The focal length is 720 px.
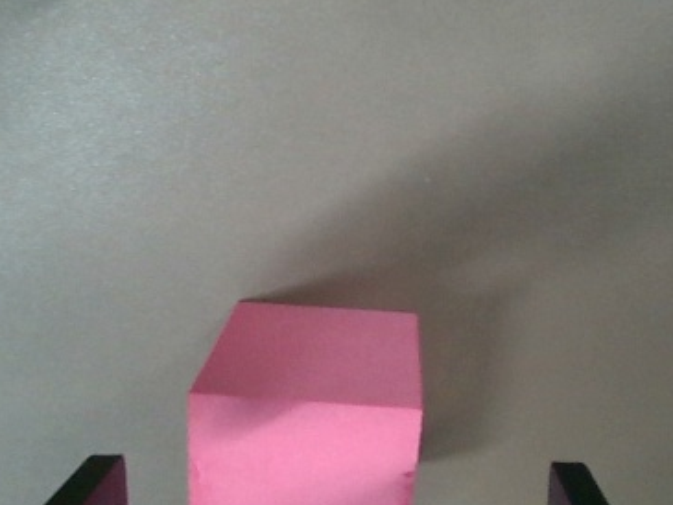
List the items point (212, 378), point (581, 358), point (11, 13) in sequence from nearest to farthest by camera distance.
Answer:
1. point (212, 378)
2. point (11, 13)
3. point (581, 358)

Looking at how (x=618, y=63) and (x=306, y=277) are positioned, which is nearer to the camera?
(x=618, y=63)

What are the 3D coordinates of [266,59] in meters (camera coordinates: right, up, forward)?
(-0.021, 0.057, 0.212)

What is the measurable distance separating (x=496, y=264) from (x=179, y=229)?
0.102 metres

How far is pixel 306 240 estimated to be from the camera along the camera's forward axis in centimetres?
23.0

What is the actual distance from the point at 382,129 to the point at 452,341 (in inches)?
2.95

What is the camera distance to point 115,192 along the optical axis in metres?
0.230

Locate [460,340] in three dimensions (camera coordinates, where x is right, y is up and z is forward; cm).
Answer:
(4.1, -2.9, 23.8)

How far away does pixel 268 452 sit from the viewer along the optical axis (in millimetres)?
186

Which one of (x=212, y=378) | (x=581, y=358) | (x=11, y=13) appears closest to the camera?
(x=212, y=378)

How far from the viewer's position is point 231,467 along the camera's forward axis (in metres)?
0.189

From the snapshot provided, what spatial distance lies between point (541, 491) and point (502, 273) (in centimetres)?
8.6

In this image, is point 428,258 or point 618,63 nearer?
point 618,63

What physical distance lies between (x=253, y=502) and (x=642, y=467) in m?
0.143

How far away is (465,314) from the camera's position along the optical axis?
0.769 feet

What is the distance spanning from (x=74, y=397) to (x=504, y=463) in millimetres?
152

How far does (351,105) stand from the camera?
215mm

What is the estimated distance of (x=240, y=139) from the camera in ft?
0.724

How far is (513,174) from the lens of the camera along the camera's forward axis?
0.218 metres

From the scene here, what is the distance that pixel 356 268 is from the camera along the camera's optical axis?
23.2 cm

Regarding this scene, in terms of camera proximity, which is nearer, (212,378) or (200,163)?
(212,378)

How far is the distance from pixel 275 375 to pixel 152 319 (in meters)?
0.068

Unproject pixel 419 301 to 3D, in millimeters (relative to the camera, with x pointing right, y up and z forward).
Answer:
(27, -16, 234)
